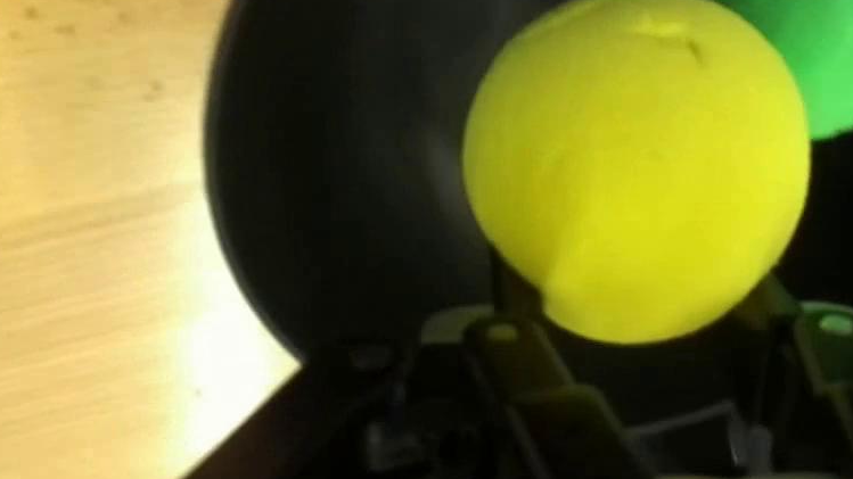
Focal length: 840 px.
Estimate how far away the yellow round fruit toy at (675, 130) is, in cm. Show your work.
True span ≈ 5.4 cm
Endpoints: (507, 261), (777, 52)
Span in pixels = √((777 − 507)² + (261 − 52)²) = 341 px
Depth = focal length × true span / span in pixels = 840 × 5.4 / 341 = 13.3 cm
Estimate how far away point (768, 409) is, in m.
0.134
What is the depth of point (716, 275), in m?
0.133
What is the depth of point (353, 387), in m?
0.112
